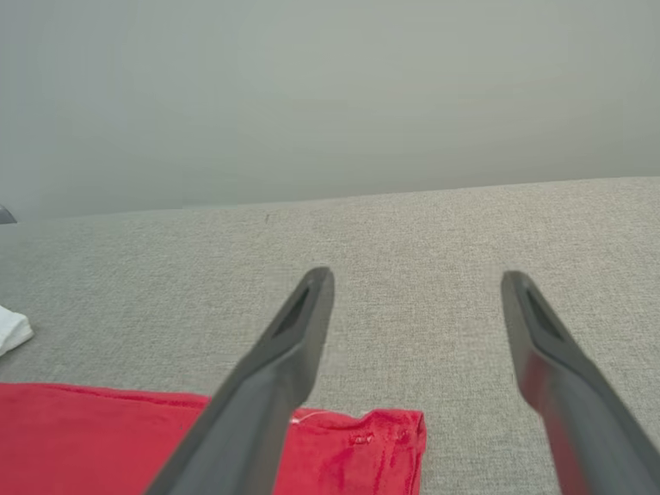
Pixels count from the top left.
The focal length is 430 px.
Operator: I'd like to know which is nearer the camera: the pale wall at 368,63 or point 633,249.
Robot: Point 633,249
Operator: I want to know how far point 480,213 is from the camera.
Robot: 0.351 metres
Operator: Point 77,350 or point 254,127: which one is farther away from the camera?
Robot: Point 254,127
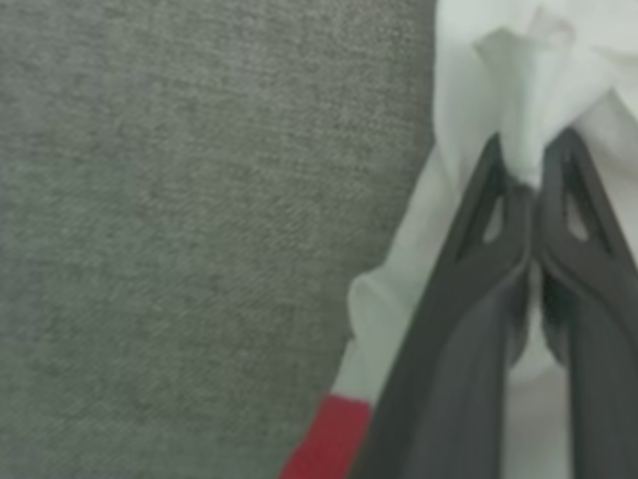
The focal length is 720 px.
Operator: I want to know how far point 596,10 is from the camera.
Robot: 0.109 metres
